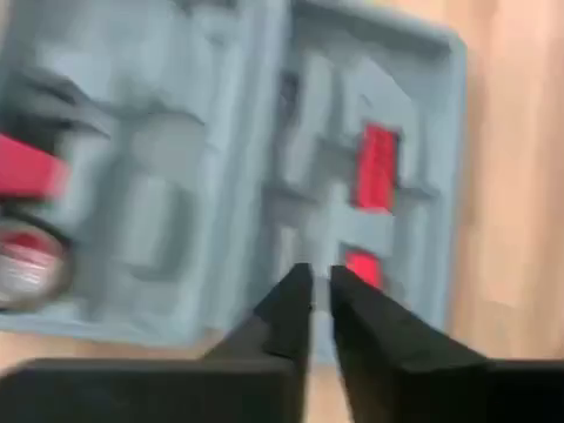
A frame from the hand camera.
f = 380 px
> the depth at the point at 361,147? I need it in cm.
23.0
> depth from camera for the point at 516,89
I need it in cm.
26.6
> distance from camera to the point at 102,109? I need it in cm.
19.7
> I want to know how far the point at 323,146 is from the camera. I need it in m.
0.219
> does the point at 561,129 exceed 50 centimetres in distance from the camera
no
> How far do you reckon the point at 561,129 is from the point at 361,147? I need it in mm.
160
